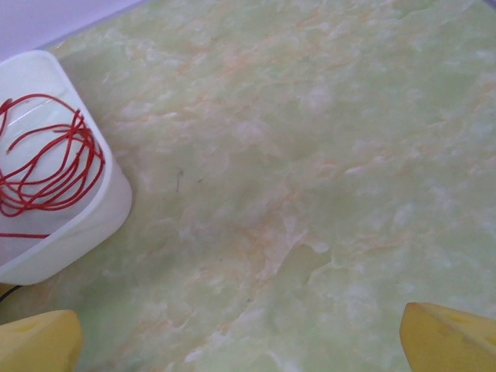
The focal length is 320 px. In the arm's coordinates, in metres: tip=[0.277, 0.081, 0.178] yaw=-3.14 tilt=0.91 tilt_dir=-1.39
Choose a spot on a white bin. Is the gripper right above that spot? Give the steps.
White bin: pixel (91, 226)
Where the gripper would land: (290, 341)
Offset right in the picture ≈ -0.149 m
Offset up in the picture ≈ 0.089 m
Picture right, in the arm's axes = (cos(yaw), sin(yaw)) = (cos(-3.14), sin(-3.14)) = (-1.000, -0.002)
Picture up, in the arm's axes = (-sin(yaw), cos(yaw)) = (0.002, -1.000)
Move = offset right · picture right + offset up · picture up = -0.149 · (-1.000, -0.002) + 0.089 · (0.002, -1.000) = (0.149, -0.089) m
New position = tip + move = (0.277, 0.081) + (0.149, -0.089) = (0.426, -0.008) m
Distance to move = √(0.149² + (-0.089)²) = 0.174 m
Lined up (within 0.02 m)? 0.174 ≥ 0.02, so no
